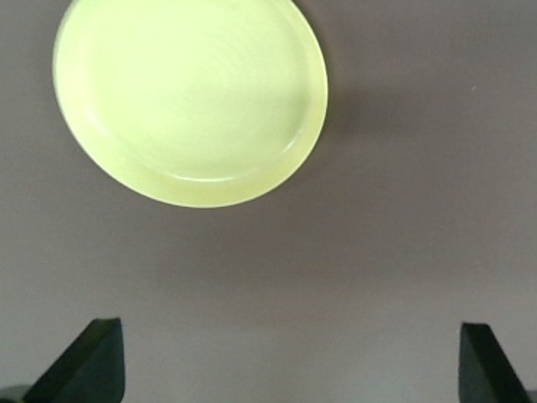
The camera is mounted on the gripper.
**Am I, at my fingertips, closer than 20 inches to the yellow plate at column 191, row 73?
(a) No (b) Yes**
b

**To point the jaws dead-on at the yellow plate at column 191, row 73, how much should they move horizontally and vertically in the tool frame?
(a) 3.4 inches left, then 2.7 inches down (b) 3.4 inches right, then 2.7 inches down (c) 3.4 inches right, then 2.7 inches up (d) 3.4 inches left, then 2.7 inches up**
d

